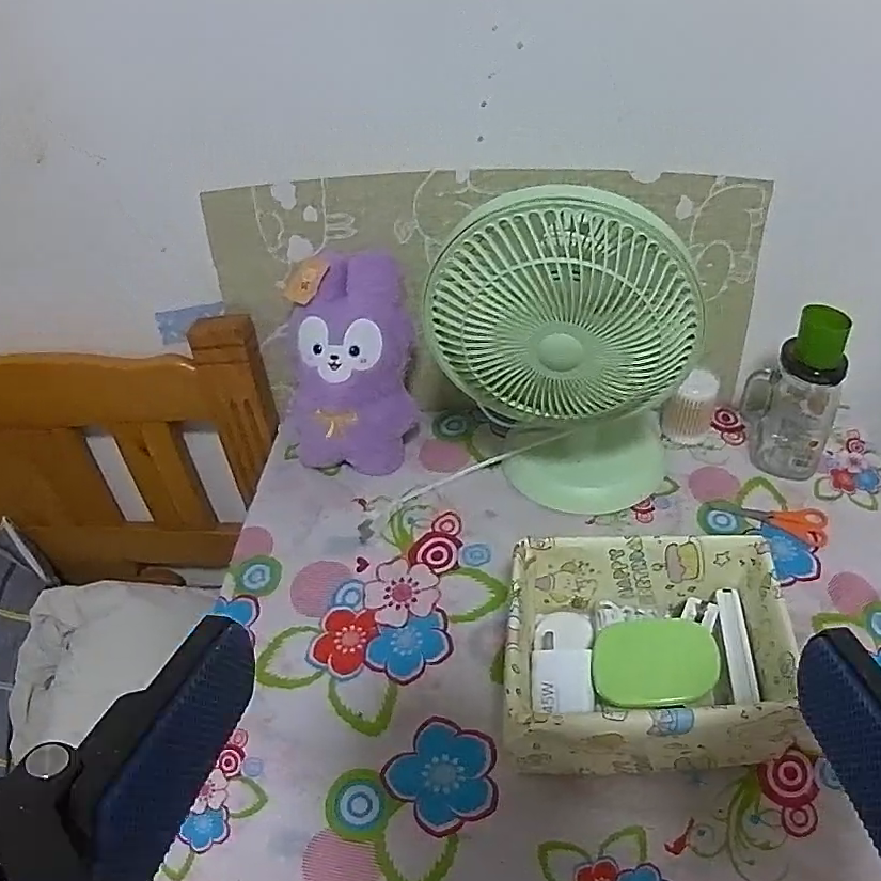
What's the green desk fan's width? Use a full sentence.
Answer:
The green desk fan measures 21.3cm across.
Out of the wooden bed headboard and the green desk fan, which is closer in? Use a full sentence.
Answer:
Between the wooden bed headboard and the green desk fan, the lens is nearest to the green desk fan.
